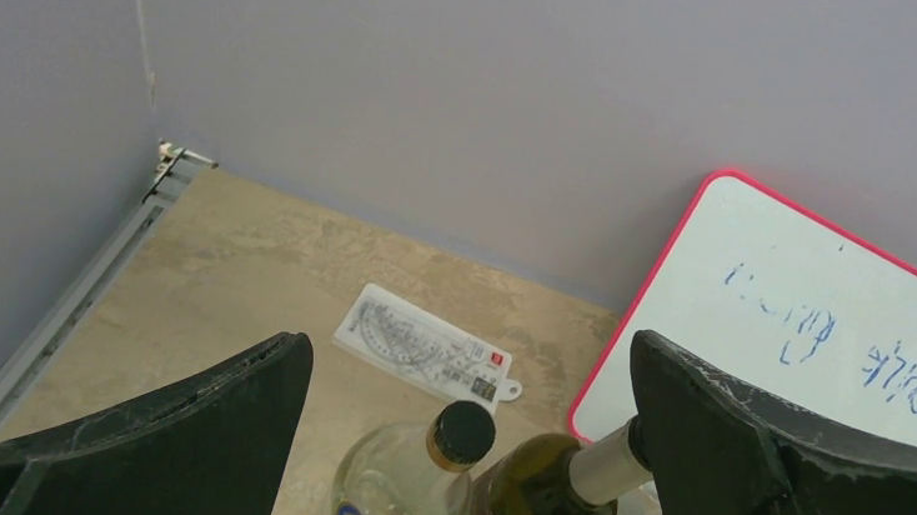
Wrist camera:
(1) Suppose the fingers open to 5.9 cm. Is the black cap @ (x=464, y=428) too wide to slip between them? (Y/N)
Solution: N
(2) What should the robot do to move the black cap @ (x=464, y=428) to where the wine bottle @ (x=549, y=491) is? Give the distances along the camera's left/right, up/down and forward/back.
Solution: right: 4.4 cm / down: 5.1 cm / forward: 4.8 cm
